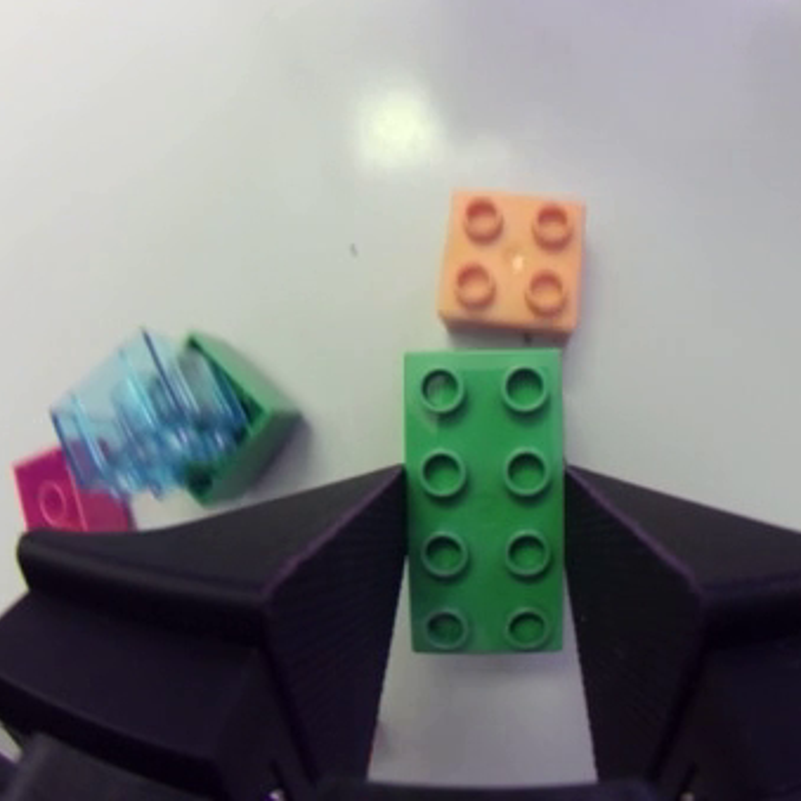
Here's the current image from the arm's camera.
[request] Which way does the orange square brick located at column 513, row 254 slide in the picture if it's pulled toward the small pink brick located at column 72, row 509, left or right?
[reply] left
[request] Want the small green brick located at column 218, row 480 farther from the image centre? Push it from which side, right or left?
[reply] right
